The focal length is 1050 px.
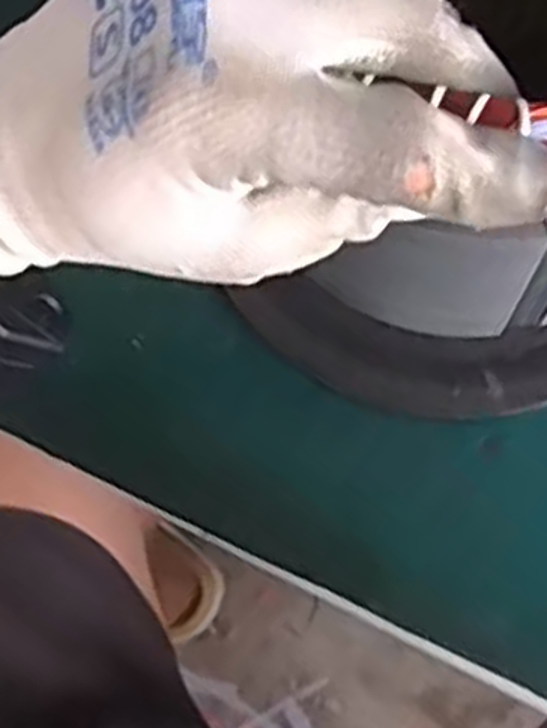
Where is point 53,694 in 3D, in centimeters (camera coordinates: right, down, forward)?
(-10.6, 16.0, 56.2)

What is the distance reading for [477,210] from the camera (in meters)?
0.209

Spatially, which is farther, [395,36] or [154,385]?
[154,385]

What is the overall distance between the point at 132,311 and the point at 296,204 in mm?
178

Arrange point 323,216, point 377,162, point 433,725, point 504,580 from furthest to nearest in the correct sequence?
point 433,725, point 504,580, point 323,216, point 377,162

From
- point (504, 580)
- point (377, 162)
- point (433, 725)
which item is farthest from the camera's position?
point (433, 725)

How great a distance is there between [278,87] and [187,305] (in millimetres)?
211

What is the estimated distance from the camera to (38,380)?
0.399 meters

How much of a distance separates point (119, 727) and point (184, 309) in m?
0.249

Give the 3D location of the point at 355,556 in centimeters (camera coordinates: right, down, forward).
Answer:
(2.9, 6.6, 38.0)

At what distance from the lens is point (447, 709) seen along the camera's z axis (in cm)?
108.0

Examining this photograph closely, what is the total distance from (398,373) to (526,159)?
179 millimetres

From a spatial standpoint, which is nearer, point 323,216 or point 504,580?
point 323,216

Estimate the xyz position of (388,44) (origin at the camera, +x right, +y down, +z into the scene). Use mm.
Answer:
(24, -66, 211)

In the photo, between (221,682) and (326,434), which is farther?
(221,682)

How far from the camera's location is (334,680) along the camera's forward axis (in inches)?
43.45

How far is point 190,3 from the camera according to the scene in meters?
0.199

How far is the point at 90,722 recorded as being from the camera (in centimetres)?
54.9

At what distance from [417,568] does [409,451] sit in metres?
0.040

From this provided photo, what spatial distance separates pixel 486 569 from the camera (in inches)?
14.82

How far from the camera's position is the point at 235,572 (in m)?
1.127

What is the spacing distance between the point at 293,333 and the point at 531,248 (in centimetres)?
14.9

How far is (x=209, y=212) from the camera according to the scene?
8.64 inches
